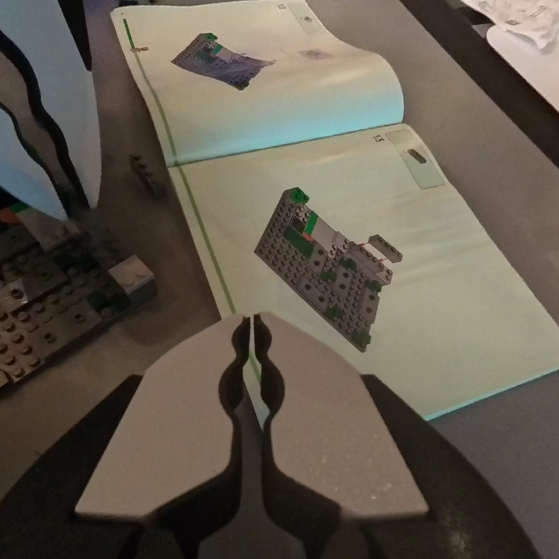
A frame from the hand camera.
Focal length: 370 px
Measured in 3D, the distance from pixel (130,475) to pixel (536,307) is 9.3 inches.
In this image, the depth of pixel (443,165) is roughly 11.2 inches.
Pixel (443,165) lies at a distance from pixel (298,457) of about 10.4 inches.
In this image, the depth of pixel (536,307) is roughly 8.7 inches.
